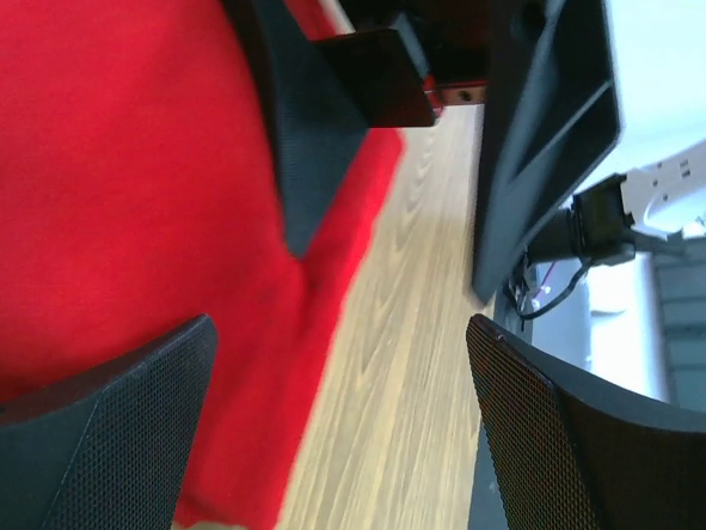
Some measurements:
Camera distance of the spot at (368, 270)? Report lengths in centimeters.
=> Looks like 28.1 cm.
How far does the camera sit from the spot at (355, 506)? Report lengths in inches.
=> Maybe 9.4 in.
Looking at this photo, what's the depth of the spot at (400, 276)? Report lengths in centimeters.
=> Around 31.5 cm.
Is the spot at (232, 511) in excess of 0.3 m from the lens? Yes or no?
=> no
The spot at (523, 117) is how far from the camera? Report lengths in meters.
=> About 0.136 m from the camera.
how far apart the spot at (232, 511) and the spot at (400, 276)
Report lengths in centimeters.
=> Looks like 18.9 cm.
